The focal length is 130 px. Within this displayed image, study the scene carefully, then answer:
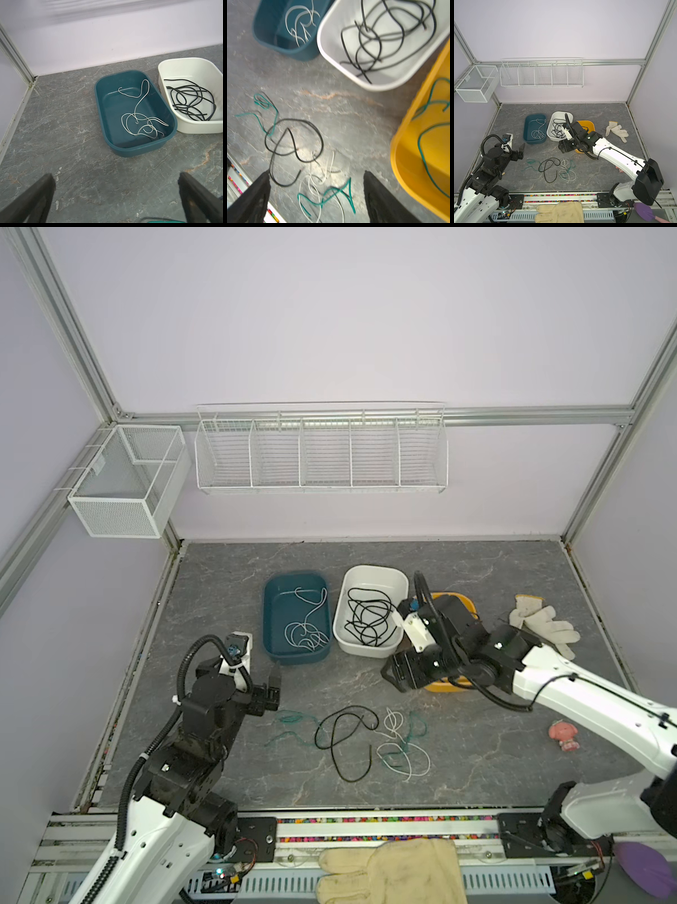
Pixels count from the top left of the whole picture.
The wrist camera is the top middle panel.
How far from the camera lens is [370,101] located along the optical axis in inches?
9.99

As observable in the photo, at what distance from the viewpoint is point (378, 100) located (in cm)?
25.2

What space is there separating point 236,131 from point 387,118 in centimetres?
37.7

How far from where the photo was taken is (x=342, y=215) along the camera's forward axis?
247 mm

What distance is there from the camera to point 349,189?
0.248 meters

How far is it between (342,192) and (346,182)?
2.0cm

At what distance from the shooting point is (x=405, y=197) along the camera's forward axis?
0.768 ft

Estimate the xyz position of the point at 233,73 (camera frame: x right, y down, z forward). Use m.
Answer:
(-0.318, -0.109, 0.325)

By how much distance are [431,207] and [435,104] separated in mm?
140

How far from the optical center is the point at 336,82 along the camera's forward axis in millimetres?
268

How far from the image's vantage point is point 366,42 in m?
0.256

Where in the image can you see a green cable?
[419, 142]

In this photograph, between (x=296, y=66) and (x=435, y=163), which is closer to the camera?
(x=435, y=163)

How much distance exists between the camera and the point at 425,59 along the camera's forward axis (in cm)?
18.2

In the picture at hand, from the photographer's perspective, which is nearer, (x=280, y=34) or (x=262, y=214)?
(x=262, y=214)

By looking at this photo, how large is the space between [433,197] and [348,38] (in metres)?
0.278

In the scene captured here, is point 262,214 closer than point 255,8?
Yes

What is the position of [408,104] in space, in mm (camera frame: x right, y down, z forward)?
(118, -11, 243)
